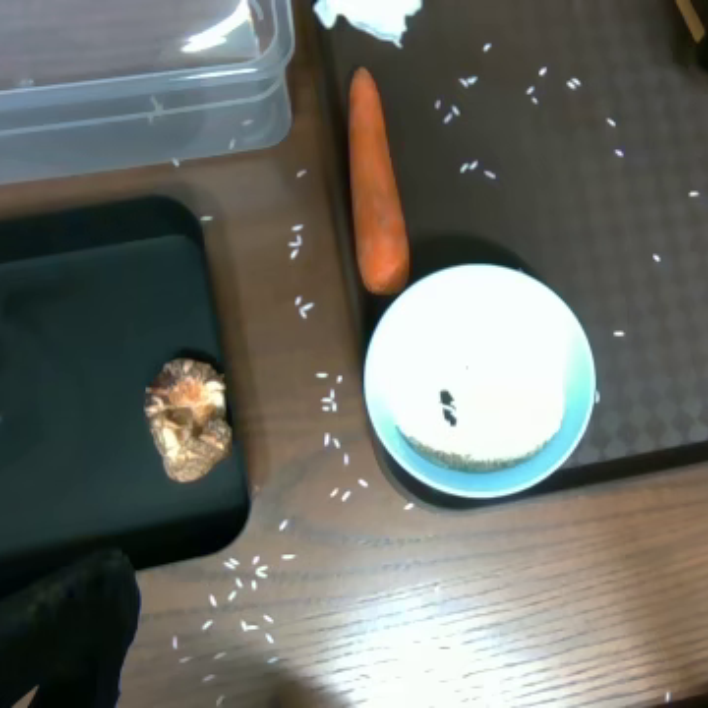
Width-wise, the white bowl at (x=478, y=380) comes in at 12.0 cm.
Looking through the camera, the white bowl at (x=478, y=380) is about 36.2 cm away.
